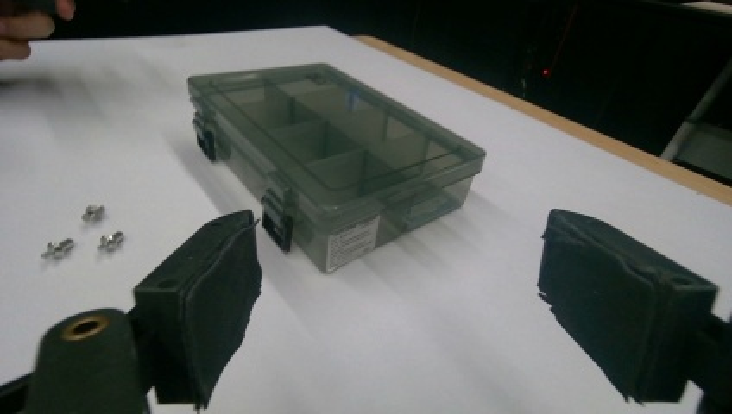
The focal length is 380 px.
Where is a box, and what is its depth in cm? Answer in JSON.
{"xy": [354, 169], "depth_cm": 23.7}
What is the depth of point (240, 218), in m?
0.088
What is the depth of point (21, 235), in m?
0.211
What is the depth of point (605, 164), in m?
0.364
